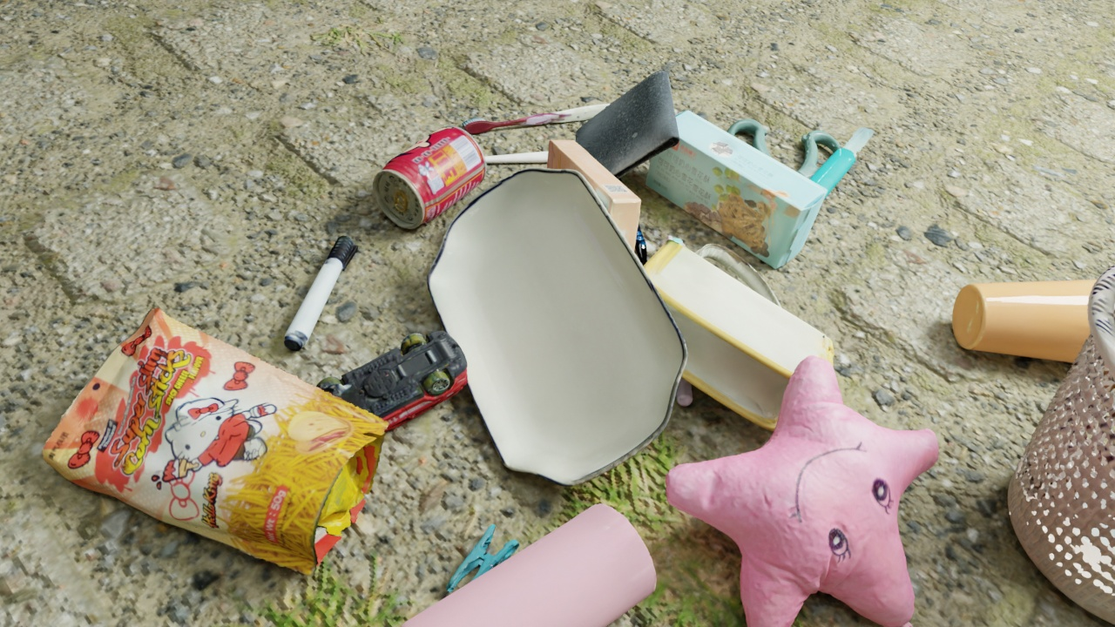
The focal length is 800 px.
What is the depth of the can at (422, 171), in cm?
75.2
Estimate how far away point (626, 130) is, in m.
0.790
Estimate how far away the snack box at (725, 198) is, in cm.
78.7
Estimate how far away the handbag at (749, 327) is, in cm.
66.5
